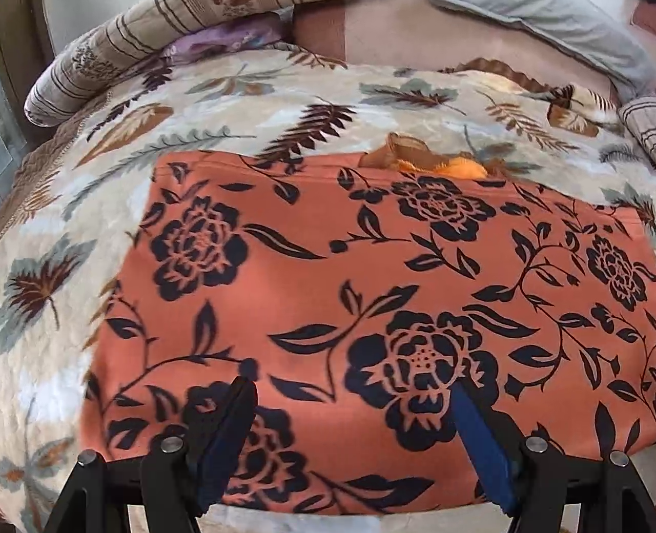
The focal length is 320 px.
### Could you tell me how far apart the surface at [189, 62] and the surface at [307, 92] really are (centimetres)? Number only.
27.0

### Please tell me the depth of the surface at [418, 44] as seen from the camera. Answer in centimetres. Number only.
46.7

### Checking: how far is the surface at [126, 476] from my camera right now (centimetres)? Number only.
5.7

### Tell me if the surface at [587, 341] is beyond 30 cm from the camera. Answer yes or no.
No

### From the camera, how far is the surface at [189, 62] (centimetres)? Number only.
45.5

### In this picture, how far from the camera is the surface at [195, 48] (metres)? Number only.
0.418

